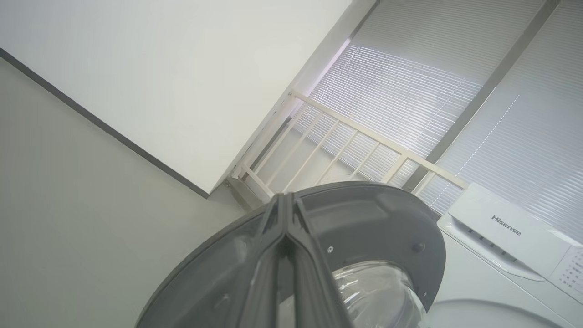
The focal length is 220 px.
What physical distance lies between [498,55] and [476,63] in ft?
0.442

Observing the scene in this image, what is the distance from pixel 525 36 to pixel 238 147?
208.1 centimetres

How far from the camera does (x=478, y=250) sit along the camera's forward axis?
1.424 ft

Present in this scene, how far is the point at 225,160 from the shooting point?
1610 millimetres

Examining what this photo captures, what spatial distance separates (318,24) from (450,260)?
1560 mm

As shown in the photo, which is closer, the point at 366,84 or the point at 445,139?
the point at 445,139

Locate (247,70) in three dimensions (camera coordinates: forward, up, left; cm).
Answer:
(148.3, 71.4, 31.3)

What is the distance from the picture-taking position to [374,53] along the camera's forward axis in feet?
6.287

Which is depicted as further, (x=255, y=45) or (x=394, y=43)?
(x=394, y=43)

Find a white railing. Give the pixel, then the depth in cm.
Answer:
(346,141), 168.6 cm

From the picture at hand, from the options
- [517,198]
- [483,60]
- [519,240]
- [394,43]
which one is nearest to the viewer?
[519,240]

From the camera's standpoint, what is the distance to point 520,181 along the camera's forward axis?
46.15 inches

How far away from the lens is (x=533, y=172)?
1.156 meters

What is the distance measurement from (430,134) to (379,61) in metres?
0.815

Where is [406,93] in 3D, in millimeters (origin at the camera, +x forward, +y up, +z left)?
(1664, 630, -859)

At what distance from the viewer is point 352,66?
198.7 cm

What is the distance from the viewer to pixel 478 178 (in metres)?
1.269

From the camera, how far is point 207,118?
1532mm
